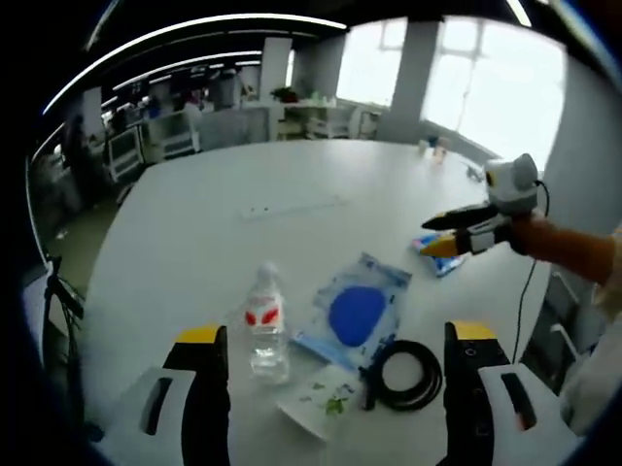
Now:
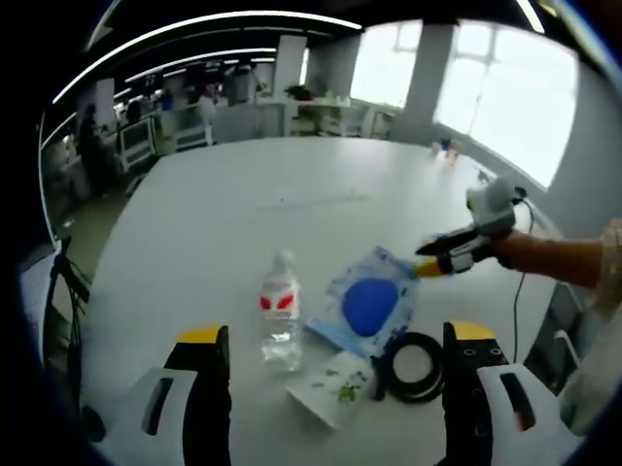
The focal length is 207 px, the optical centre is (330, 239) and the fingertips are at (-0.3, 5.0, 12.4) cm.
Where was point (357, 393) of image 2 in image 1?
[344, 405]
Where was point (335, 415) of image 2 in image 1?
[324, 427]
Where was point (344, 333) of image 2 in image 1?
[331, 344]
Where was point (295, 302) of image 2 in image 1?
[280, 316]
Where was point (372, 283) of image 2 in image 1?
[359, 292]
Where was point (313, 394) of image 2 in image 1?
[301, 408]
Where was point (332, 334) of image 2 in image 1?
[318, 346]
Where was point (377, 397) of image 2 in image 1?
[367, 407]
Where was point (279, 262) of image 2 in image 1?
[263, 275]
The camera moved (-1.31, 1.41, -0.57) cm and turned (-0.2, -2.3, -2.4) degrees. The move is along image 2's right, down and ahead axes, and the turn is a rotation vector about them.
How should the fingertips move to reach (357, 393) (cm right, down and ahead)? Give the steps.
Match in image 1: (344, 405)
Lens distortion: too large to triangulate
Estimated depth ≈ 16.7 cm
Right of the camera ≈ 2.7 cm
Down from the camera ≈ 15.8 cm
Offset = (right, down, depth) - fingertips = (2.7, 15.8, 16.7) - (-0.3, 5.0, 12.4) = (3.0, 10.8, 4.3) cm
Between the fingers? no
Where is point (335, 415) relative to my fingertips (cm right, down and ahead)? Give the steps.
Match in image 1: (324, 427)
Lens distortion: too large to triangulate
Estimated depth ≈ 14.2 cm
Right of the camera ≈ 0.5 cm
Down from the camera ≈ 16.5 cm
Offset = (right, down, depth) - fingertips = (0.5, 16.5, 14.2) - (-0.3, 5.0, 12.4) = (0.8, 11.5, 1.8) cm
Between the fingers? no
